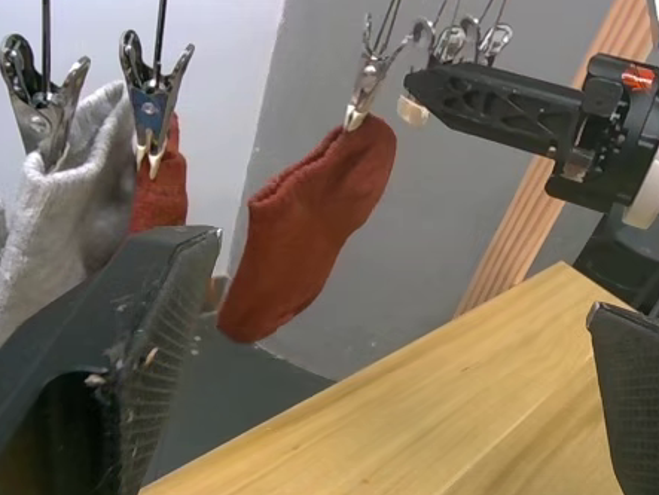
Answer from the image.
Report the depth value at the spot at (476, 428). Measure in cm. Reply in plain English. About 39.1 cm from the camera.
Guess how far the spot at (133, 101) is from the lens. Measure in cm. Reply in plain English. The camera is 18.5 cm from the spot at (133, 101).
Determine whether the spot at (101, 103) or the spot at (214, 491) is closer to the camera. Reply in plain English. The spot at (101, 103) sits closer.
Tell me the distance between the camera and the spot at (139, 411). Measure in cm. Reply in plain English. Depth: 6.9 cm.
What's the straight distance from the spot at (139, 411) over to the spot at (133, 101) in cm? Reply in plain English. About 13.9 cm apart.
